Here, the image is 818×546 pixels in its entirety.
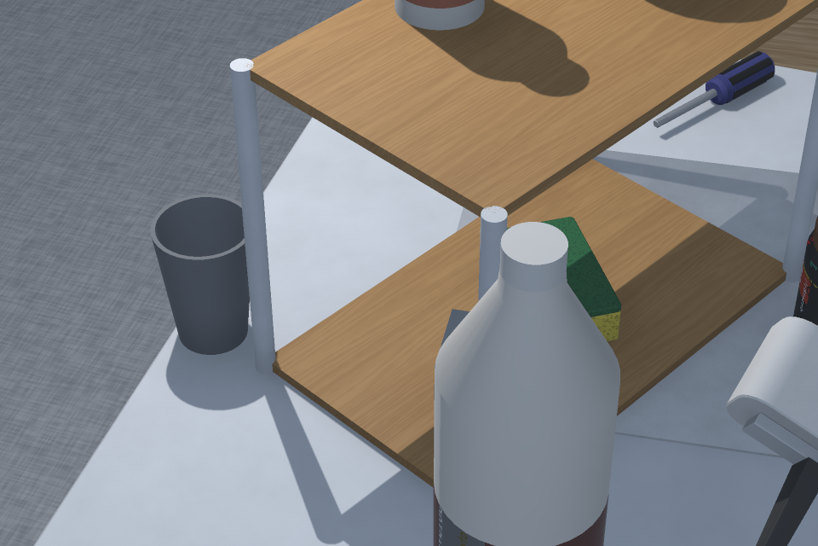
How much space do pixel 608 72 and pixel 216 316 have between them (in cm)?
31.7

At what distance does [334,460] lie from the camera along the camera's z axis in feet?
3.616

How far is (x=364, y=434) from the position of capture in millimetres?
1112

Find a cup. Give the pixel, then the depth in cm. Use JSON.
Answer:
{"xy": [206, 281], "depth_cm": 112.3}

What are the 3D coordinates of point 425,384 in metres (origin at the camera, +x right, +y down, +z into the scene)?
(0.011, 0.073, 1.140)

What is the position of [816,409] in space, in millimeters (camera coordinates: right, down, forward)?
(171, 57, 732)

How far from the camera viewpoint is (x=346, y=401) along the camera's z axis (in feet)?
3.703

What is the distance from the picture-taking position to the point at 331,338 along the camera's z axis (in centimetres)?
117.4

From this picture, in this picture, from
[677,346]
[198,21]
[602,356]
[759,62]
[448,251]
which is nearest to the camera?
[602,356]

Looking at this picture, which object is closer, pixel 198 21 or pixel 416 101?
pixel 416 101

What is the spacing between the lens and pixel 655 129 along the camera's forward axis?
53.87 inches

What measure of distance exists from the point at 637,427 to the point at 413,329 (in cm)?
16.7

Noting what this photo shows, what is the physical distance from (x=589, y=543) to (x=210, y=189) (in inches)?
79.41

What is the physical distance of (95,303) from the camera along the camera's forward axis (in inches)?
102.92

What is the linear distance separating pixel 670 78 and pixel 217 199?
1.066ft

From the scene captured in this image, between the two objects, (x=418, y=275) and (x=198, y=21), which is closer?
(x=418, y=275)

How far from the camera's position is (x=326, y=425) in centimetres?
112.5

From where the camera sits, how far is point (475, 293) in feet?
3.964
